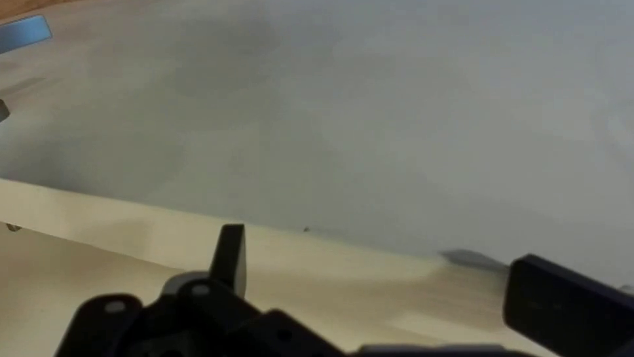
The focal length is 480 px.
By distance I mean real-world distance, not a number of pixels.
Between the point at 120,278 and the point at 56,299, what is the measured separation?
0.231 ft

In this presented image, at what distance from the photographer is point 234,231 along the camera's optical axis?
149mm

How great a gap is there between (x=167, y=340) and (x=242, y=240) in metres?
0.04

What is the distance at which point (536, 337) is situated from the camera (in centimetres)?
14.4

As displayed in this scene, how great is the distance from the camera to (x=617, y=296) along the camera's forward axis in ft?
0.38

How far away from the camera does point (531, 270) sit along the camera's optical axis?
0.469 feet

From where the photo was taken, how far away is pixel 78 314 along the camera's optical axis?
103mm

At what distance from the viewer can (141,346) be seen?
0.10 metres

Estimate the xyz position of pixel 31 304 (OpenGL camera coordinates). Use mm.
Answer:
(-305, -135, -491)

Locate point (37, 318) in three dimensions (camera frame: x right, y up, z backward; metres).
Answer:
(-0.289, -0.144, -0.474)

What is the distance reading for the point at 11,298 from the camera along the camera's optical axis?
1.653 ft

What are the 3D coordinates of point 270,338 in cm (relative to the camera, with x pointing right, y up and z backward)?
(-0.9, -3.0, -9.0)

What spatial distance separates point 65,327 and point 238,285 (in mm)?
414

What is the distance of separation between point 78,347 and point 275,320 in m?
0.04

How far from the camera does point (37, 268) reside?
537 millimetres

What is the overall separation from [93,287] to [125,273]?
35 mm

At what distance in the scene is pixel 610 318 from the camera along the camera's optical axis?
100 millimetres
